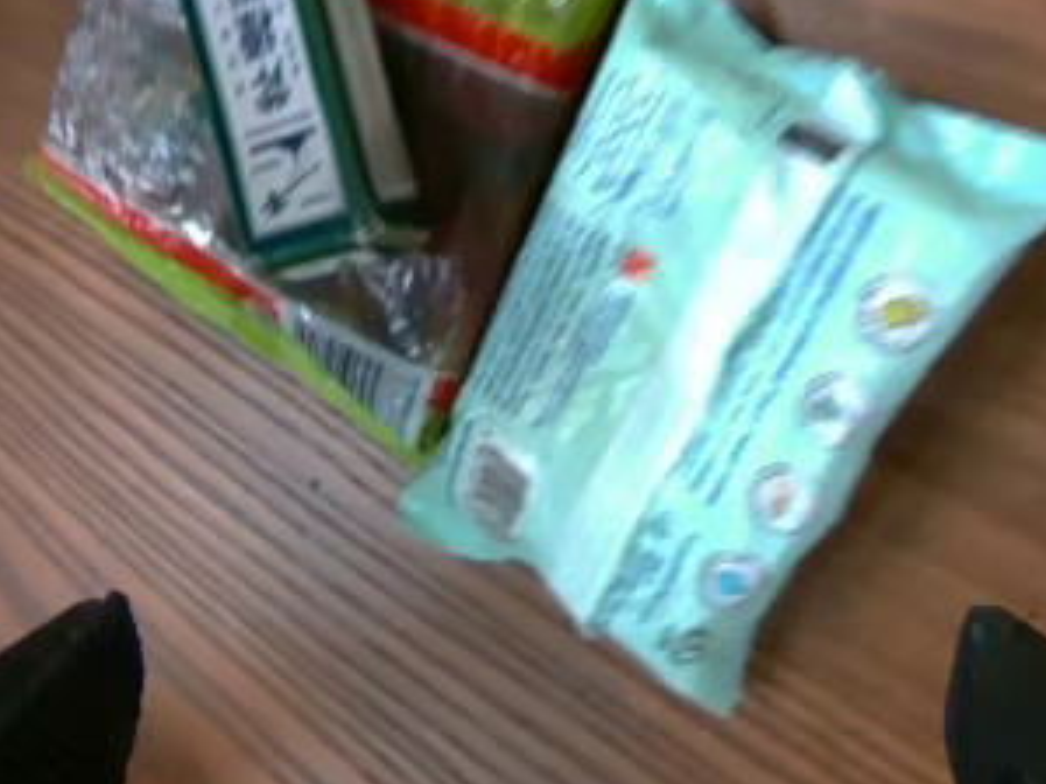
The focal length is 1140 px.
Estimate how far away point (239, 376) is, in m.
0.29
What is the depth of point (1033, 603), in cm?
19.9
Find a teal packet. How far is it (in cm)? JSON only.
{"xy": [788, 215], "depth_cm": 18.7}
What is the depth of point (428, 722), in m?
0.27
